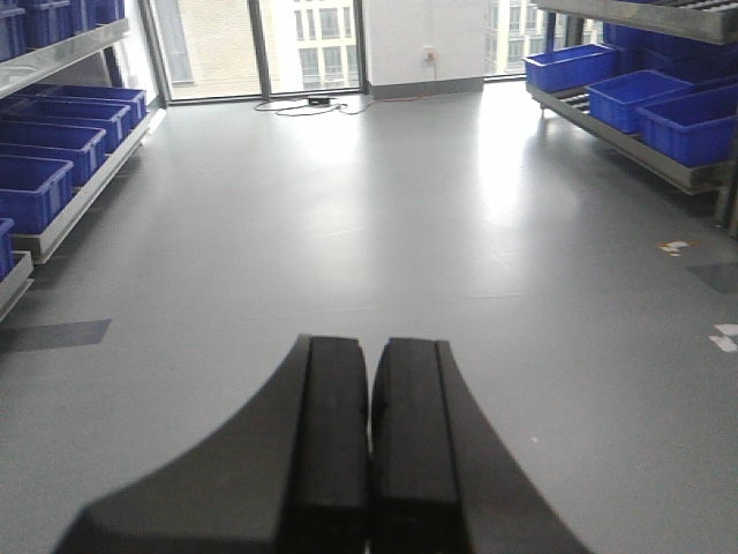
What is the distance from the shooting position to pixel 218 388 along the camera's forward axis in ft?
5.116

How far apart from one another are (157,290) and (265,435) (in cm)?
200.4

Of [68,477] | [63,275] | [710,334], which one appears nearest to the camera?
[68,477]

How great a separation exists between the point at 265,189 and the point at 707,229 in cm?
181.9

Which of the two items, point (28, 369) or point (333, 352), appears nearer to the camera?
point (333, 352)

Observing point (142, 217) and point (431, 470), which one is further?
point (142, 217)

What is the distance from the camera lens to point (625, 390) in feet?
4.709

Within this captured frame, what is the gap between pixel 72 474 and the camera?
130.7 cm

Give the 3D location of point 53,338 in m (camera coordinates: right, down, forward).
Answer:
(-0.962, 0.279, 1.824)

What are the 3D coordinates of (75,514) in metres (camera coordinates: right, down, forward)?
(-0.636, 0.598, 1.299)

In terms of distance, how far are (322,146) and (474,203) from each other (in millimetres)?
1093

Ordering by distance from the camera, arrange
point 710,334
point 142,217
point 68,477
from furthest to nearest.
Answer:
point 142,217, point 710,334, point 68,477

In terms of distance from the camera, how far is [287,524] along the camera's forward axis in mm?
74

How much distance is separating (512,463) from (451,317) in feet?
5.463

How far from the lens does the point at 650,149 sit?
2.166 meters

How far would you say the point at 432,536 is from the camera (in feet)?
0.263

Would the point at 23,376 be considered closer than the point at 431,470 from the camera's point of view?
No

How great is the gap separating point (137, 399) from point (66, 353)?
0.350 metres

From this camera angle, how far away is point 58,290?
200.5cm

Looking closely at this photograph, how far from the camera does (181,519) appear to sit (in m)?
0.068

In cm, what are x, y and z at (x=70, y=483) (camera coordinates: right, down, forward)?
(-64.0, 52.1, 128.6)

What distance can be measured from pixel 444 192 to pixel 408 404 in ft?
8.053

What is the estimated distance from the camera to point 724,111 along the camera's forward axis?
7.259 feet
